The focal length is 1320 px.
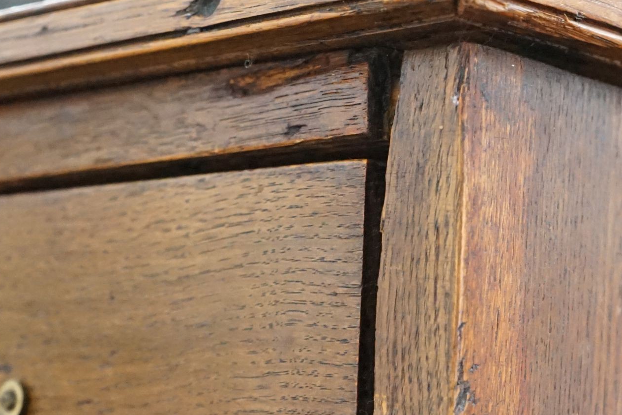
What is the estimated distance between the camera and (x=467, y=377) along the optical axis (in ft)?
1.42

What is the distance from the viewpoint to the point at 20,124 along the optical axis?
0.60 metres

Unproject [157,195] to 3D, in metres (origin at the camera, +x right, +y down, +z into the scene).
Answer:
(-0.06, 0.00, 0.54)

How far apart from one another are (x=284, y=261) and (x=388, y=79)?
77 mm

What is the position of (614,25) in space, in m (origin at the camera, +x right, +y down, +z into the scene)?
(0.11, -0.07, 0.47)

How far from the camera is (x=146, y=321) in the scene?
53 centimetres

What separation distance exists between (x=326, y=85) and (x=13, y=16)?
170mm

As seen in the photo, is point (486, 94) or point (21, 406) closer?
point (486, 94)

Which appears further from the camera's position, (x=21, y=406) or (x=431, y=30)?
(x=21, y=406)

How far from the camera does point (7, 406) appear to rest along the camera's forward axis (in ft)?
1.90

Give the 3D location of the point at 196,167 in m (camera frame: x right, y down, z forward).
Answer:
(-0.05, -0.02, 0.53)

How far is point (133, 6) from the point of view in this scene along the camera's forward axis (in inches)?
20.9

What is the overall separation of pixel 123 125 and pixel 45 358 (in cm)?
11

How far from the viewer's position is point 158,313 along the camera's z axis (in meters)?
0.53

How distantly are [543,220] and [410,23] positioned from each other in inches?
3.3

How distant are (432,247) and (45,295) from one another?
21 cm

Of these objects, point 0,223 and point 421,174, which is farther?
point 0,223

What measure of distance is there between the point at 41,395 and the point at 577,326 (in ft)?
0.76

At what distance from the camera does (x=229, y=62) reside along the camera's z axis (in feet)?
1.70

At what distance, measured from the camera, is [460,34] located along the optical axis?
1.47ft

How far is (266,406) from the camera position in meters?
0.49
